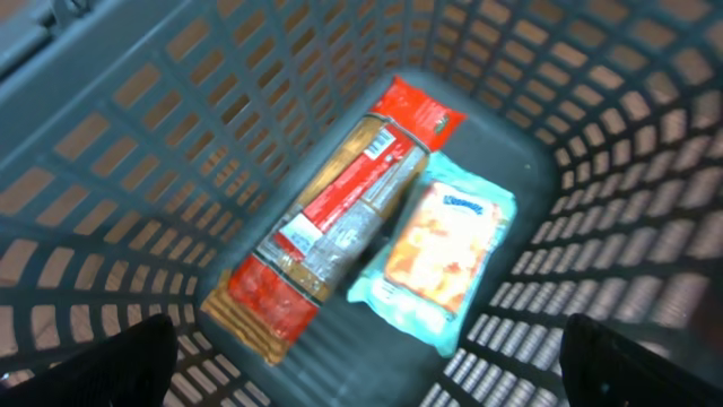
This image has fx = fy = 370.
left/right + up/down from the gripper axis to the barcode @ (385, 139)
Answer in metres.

Right: 0.022 m, down: 0.029 m.

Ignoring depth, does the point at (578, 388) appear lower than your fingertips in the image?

Yes.

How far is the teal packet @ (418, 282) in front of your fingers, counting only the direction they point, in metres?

About 0.115 m.

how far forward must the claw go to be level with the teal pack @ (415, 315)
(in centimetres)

About 10.4 cm.

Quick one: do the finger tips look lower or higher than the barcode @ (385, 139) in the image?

Lower.

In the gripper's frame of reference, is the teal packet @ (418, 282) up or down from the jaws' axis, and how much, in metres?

Down: 0.072 m.

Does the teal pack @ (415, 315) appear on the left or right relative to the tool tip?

Right.

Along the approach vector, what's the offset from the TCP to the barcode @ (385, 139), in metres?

About 0.281 m.

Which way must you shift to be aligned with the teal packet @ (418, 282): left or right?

Right.

